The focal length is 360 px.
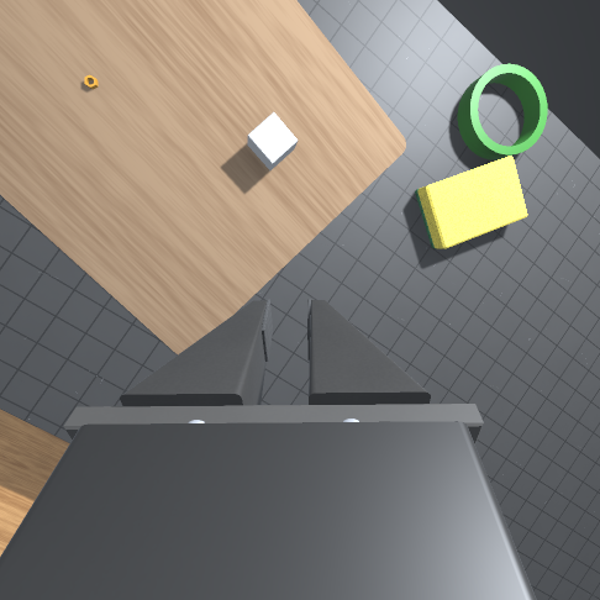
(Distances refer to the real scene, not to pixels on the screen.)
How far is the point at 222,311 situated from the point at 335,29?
12.39 inches

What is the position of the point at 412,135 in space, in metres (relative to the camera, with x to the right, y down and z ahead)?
(0.125, -0.182, 0.386)

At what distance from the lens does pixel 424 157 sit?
391 millimetres

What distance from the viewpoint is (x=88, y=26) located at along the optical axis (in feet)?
1.087

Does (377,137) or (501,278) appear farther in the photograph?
(501,278)

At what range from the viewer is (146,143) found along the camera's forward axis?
0.352 m

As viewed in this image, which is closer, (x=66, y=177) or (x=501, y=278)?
(x=66, y=177)

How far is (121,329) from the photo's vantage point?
37.4cm

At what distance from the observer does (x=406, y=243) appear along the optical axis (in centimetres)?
40.2

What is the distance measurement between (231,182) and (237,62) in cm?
11.6

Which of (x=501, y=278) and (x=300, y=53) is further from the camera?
(x=501, y=278)

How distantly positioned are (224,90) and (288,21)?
3.77 inches

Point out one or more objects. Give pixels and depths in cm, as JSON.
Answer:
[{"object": "block", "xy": [272, 141], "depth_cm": 33.4}, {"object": "nut", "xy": [90, 78], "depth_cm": 33.5}, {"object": "sponge", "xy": [472, 203], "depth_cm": 37.6}]

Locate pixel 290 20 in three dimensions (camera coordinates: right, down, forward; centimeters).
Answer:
(-0.9, -28.1, 35.2)

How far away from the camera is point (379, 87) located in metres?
0.374

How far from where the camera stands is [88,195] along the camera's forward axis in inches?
13.84

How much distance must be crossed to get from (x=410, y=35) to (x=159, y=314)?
0.395m

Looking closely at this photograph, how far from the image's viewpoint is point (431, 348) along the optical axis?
424 millimetres
